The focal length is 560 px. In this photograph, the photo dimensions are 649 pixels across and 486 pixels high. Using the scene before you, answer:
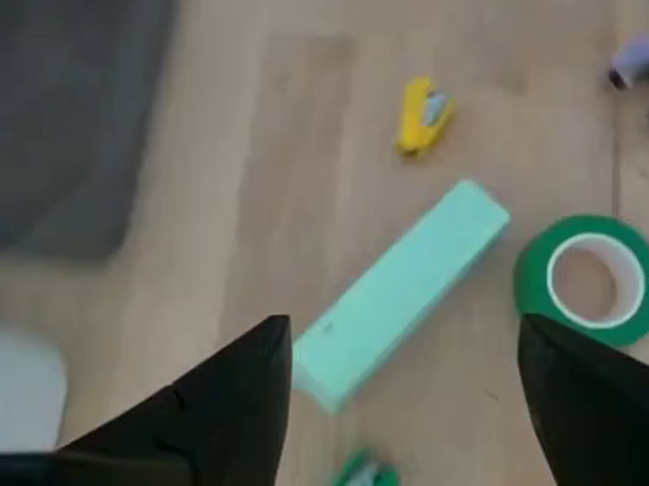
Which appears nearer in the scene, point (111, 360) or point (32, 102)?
point (111, 360)

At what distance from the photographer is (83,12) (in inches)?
12.35

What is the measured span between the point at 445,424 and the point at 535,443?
41mm

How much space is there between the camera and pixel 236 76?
0.982 feet

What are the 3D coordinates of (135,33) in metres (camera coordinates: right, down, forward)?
(-0.101, -0.113, 0.303)

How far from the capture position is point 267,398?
0.285ft

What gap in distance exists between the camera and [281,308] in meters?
0.27

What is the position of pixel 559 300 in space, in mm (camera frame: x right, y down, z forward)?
(111, 27, 258)

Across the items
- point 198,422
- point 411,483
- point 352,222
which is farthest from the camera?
point 352,222

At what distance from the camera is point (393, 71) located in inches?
11.49

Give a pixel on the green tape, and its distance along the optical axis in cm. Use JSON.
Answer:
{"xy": [589, 279], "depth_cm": 25.9}

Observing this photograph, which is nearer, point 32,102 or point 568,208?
point 568,208

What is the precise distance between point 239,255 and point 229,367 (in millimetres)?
197

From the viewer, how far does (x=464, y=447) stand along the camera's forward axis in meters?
0.25

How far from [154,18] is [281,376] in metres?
0.26

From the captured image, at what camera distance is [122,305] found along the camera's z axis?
277 mm

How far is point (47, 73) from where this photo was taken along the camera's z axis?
30.8cm

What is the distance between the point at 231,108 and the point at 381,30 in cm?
9.1
